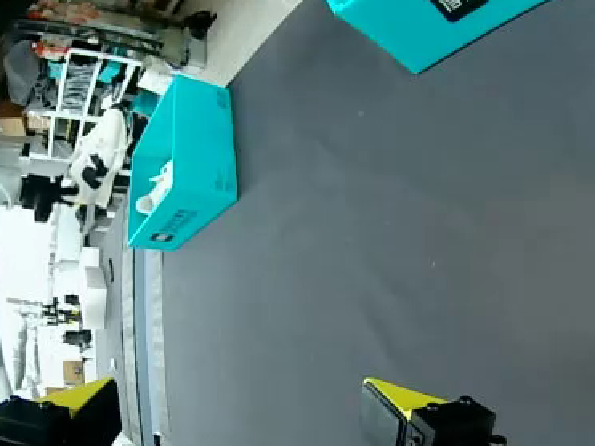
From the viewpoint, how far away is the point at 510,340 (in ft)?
0.822

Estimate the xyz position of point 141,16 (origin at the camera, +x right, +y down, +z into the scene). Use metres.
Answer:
(-1.511, -2.256, 2.816)

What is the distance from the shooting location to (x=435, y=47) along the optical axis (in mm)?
324

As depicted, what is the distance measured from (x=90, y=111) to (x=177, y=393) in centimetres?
399.2

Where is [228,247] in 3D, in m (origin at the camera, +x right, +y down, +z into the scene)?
(-0.138, 0.049, 0.665)

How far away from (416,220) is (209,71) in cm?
320.3

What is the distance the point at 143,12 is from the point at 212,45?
909 millimetres

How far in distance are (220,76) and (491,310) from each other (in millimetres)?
3007

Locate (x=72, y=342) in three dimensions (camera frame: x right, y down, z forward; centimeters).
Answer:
(-264.7, 139.1, 317.5)

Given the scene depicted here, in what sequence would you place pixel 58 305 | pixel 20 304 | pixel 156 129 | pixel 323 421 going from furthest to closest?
1. pixel 58 305
2. pixel 20 304
3. pixel 156 129
4. pixel 323 421

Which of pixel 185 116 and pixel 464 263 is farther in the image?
pixel 185 116

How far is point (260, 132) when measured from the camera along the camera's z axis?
2.055 feet

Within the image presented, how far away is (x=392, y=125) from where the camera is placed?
15.53 inches

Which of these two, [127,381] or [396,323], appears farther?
[127,381]

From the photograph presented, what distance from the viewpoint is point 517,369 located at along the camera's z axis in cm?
23.8

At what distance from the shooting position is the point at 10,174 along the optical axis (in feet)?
1.805

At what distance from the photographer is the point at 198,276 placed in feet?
2.491

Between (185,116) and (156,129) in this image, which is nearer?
(185,116)

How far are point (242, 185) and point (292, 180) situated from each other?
0.155 meters

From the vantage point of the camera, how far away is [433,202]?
34.1 cm

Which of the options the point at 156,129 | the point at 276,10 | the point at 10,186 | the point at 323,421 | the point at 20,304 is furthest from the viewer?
the point at 276,10

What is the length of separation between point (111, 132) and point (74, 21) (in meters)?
2.906

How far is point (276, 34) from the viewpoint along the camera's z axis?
62.4cm
